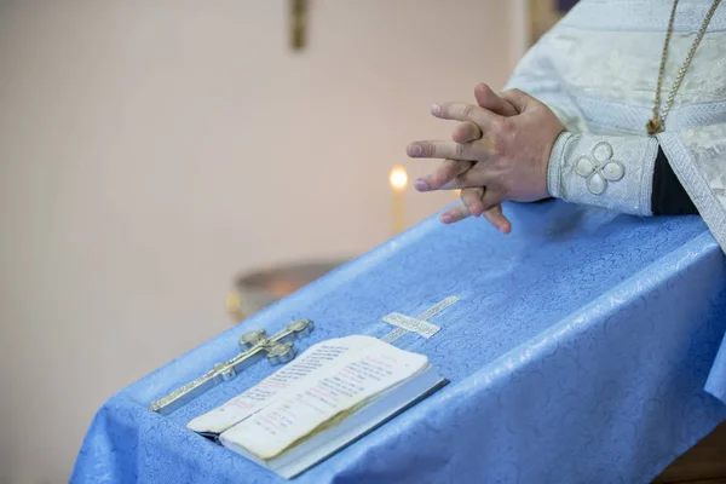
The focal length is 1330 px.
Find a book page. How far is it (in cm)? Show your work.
Pixel: (324, 398)
Endpoints: (225, 444), (421, 355)
Size in pixels = √((421 - 225)² + (444 - 355)²) = 215 px
Physical size ≈ 19.3 cm
Distance = focal length · physical size / size in pixels = 1330 · 19.3 / 215 = 119.4 cm
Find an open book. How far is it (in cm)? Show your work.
Pixel: (321, 402)
Endpoints: (195, 431), (427, 363)
Size in pixels = √((427 - 195)² + (431 - 363)²) = 242 px
Physical size ≈ 21.8 cm
Distance = focal length · physical size / size in pixels = 1330 · 21.8 / 242 = 119.8 cm
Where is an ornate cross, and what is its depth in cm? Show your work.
Pixel: (238, 363)
Endpoints: (153, 410), (311, 322)
Size in pixels = √((311 - 153)² + (410 - 322)²) = 181 px
Physical size ≈ 19.0 cm
Distance = focal length · physical size / size in pixels = 1330 · 19.0 / 181 = 139.6 cm
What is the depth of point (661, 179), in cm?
132.8
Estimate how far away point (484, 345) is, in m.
1.275
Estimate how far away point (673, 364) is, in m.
1.280
